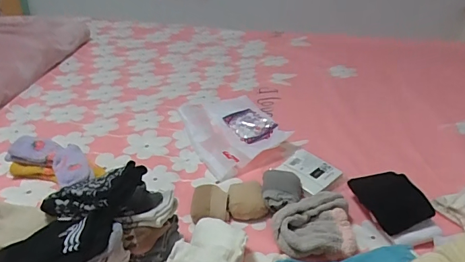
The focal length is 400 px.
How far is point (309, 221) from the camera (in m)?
0.610
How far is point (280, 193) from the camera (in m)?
0.676
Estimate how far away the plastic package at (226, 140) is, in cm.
87.9
